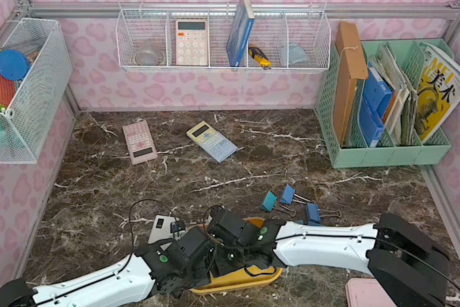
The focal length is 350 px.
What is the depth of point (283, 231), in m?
0.620
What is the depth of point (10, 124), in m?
0.722
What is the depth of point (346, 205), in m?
0.991
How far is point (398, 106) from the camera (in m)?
0.960
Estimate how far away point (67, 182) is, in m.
1.047
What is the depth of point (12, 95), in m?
0.726
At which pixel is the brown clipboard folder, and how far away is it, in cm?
(352, 67), 85.1 cm
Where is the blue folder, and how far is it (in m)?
(377, 95), 0.979 m
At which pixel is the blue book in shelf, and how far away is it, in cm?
(240, 34), 89.6 cm
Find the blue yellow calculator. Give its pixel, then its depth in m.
(217, 145), 1.110 m
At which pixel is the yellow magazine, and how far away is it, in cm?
(444, 82), 98.8 cm
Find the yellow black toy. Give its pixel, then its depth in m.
(255, 53), 0.975 m
